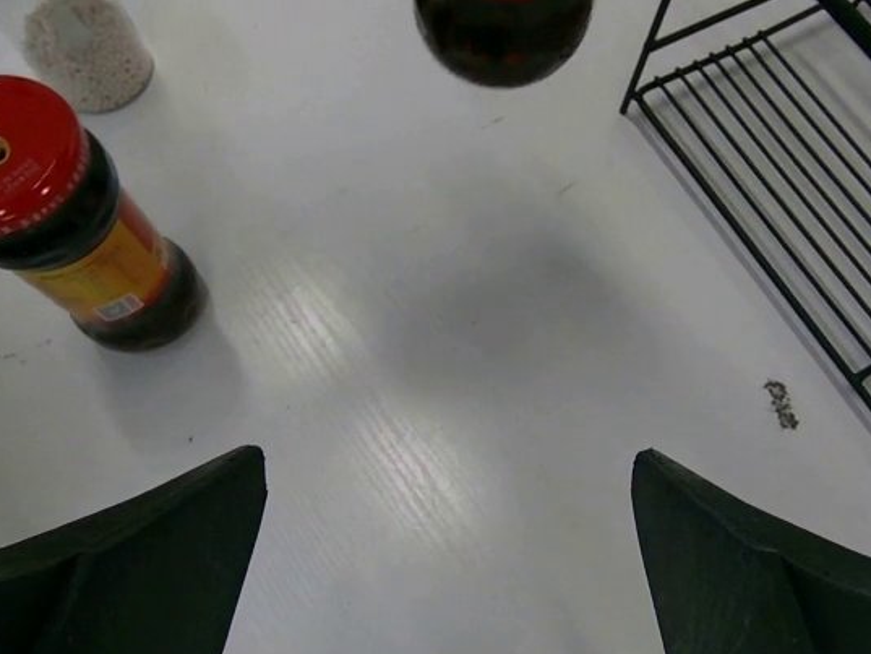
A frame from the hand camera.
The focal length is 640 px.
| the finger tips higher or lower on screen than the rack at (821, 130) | Lower |
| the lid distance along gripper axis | 13cm |
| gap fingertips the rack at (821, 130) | 38cm |
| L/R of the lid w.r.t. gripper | Left |
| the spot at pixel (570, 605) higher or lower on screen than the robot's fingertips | Lower |
